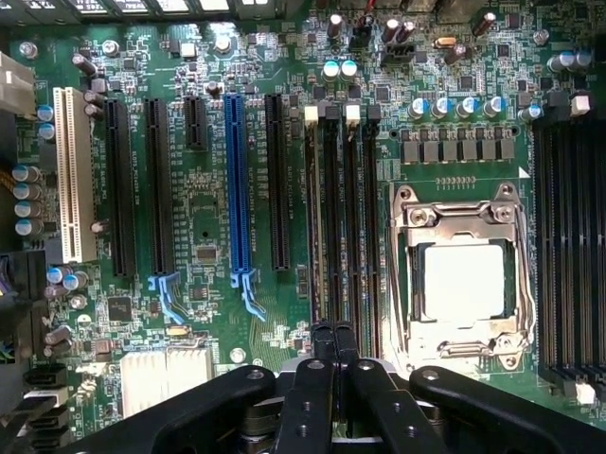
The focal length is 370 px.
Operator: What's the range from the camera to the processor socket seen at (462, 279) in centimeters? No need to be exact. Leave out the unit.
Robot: 19
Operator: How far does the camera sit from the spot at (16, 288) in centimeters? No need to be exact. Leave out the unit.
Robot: 18
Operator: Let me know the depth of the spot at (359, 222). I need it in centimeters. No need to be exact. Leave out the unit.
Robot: 20
